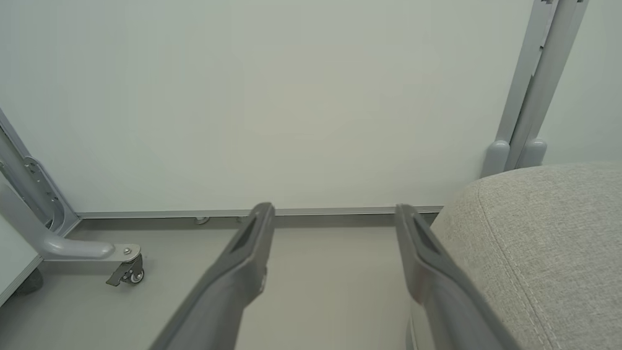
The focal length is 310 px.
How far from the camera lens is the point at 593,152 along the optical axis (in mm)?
536

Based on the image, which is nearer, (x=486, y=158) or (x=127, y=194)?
(x=486, y=158)

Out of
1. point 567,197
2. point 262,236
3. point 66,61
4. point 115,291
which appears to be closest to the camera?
point 262,236

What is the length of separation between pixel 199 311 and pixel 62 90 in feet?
2.223

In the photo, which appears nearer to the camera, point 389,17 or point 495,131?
point 389,17

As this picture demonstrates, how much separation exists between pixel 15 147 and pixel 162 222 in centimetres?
33.8

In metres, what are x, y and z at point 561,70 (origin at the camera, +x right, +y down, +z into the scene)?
(0.405, -0.169, 0.471)

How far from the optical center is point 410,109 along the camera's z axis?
1.743ft

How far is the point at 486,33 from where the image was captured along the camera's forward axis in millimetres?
455

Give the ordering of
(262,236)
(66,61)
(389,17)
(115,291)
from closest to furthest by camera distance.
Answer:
(262,236) < (389,17) < (66,61) < (115,291)

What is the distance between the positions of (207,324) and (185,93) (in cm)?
55.2

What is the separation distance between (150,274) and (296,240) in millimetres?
327

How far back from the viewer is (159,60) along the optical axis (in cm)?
51.9

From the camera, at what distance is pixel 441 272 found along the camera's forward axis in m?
0.075

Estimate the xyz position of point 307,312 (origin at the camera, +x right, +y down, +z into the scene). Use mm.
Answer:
(-5, 255, 551)

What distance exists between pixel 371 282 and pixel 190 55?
1.712ft

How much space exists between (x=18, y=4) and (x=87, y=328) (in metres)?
0.572

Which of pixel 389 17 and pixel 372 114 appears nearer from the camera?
pixel 389 17

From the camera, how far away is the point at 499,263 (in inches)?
9.15

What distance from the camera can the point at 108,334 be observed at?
21.97 inches

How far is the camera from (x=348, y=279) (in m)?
0.599

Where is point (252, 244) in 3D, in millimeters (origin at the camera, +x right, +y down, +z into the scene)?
(-17, 21, 90)

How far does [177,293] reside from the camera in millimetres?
619
